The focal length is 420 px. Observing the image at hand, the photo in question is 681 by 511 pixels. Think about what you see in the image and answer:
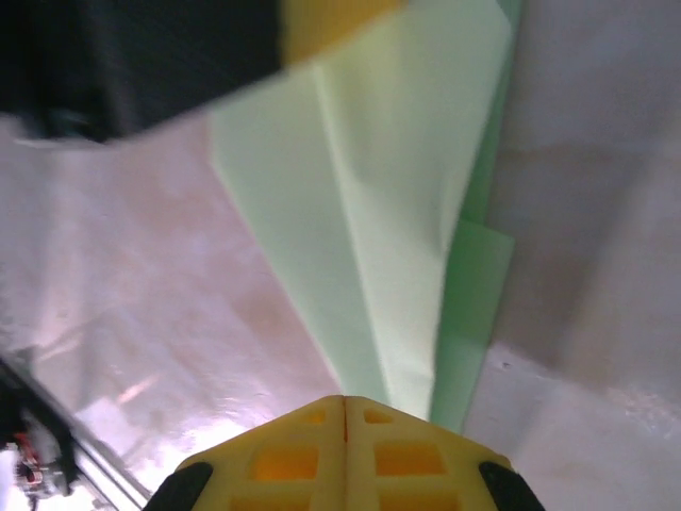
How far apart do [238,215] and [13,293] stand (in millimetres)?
269

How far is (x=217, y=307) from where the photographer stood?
17.2cm

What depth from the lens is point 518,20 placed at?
0.286ft

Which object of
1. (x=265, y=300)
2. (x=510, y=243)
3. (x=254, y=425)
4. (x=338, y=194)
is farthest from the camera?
(x=254, y=425)

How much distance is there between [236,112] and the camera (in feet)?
0.46

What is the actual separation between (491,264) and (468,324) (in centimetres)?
1.8

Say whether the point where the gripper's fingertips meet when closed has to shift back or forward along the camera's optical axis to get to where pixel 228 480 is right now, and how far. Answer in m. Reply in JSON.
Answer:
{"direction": "back", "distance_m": 0.034}

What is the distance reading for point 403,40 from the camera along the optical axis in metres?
0.10

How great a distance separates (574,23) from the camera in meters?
0.08

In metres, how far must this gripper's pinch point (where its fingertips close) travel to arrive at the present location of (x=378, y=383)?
0.04

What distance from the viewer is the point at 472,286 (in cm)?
10.8

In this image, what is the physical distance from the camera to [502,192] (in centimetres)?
9.8

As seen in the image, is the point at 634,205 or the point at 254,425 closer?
the point at 634,205

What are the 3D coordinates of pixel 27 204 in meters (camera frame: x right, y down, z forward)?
(-0.194, -0.034, 0.257)

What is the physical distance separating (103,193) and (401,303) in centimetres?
16.0

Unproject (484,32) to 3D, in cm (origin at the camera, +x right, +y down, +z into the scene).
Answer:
(3.2, -5.0, 9.1)

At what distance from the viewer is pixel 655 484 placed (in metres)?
0.10

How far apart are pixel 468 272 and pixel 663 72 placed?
56mm

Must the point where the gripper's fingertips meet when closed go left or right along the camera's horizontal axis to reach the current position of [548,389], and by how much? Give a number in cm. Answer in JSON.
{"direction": "right", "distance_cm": 5.1}

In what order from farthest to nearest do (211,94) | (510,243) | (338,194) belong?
(338,194) → (510,243) → (211,94)

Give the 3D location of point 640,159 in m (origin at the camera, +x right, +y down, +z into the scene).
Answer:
(0.059, -0.020, 0.082)

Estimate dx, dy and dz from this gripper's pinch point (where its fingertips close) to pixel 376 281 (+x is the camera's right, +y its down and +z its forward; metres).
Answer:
(0.010, -0.029, 0.031)

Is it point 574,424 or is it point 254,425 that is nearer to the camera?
point 574,424

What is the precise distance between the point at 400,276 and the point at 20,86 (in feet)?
0.31

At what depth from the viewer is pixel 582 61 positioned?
8.3cm

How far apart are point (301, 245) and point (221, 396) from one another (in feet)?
0.30
